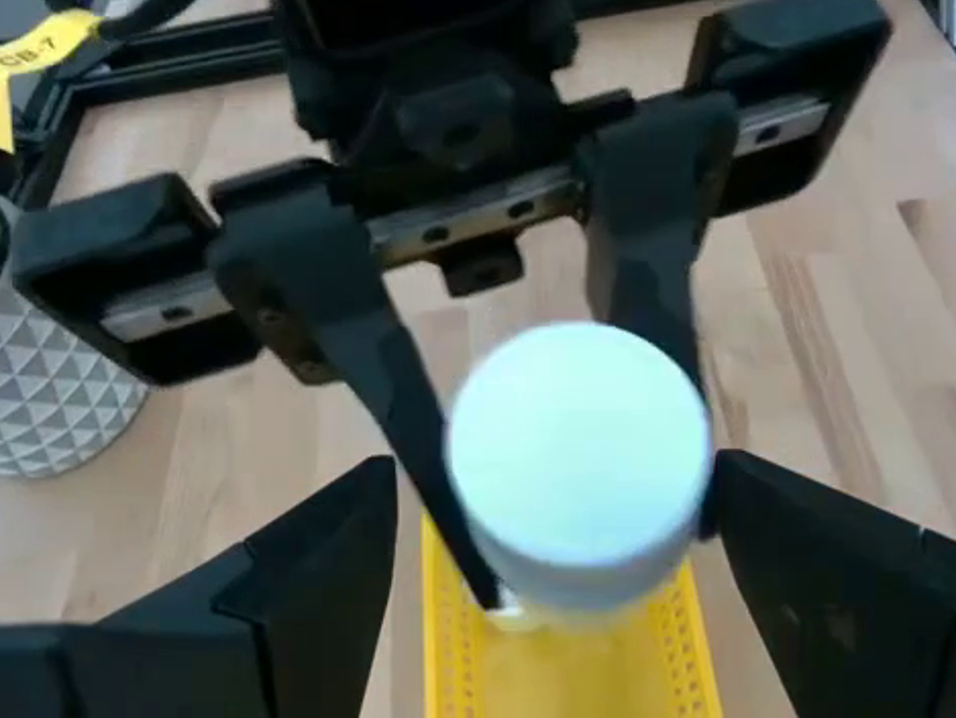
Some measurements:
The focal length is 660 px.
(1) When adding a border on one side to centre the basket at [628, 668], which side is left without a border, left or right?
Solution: Left.
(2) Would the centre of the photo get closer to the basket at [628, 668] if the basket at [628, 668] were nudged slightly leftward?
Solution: Yes.
